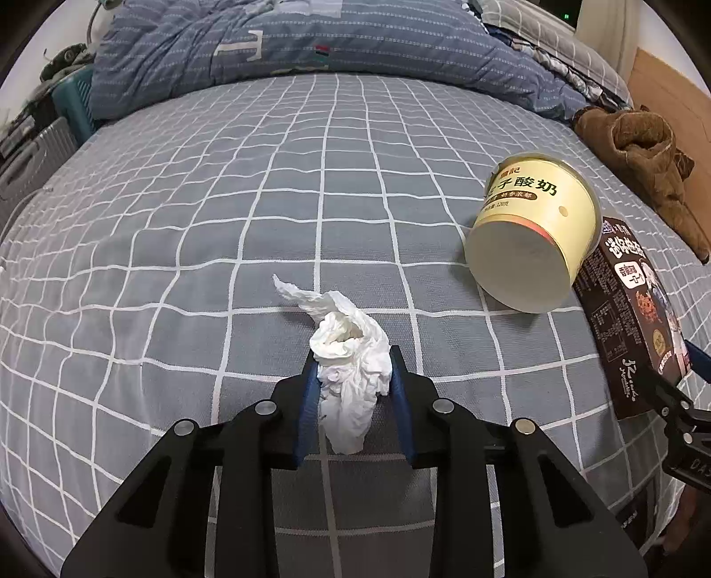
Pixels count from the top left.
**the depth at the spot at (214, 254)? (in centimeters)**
16.0 cm

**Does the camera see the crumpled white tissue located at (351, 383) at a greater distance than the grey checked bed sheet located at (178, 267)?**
no

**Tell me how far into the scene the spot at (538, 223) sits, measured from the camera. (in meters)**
0.100 m

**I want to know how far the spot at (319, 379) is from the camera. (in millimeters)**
102 mm

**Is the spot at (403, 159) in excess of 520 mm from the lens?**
no

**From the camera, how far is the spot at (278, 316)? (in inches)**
5.4 in

